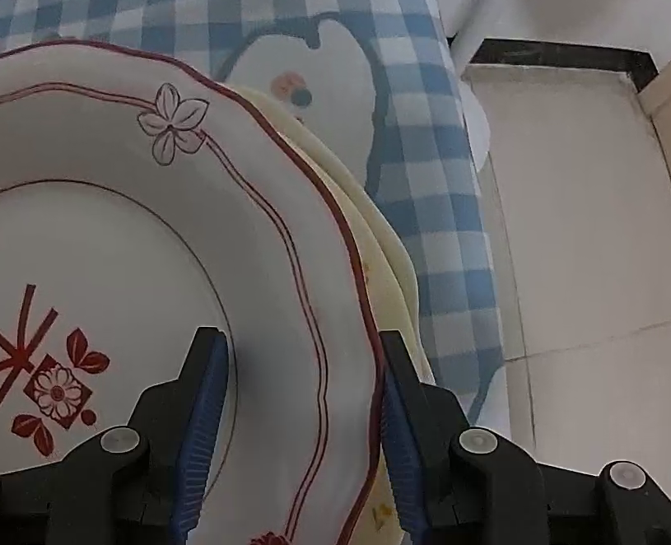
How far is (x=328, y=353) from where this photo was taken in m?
0.11

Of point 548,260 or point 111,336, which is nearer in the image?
point 111,336

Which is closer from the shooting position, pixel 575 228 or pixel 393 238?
pixel 393 238

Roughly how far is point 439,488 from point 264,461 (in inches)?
1.86

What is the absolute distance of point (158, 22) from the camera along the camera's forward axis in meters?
0.19

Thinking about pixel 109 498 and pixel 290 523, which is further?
pixel 290 523

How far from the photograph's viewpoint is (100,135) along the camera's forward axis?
0.12m

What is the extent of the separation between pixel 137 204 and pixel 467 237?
0.381ft

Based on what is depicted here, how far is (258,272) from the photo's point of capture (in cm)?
11.7

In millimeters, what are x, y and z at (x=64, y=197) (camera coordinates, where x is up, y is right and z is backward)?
(20, -77, -128)

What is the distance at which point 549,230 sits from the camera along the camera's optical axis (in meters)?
0.97

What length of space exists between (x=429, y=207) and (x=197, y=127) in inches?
3.81

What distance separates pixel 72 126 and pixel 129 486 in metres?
0.10

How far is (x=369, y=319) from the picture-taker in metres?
0.11

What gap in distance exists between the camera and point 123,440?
7.9 cm

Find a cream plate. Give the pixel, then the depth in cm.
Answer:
(387, 277), 13.5 cm

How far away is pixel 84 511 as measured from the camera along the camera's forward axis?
0.06 m

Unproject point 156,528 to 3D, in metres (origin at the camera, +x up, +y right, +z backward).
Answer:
(-0.040, -0.026, -0.067)
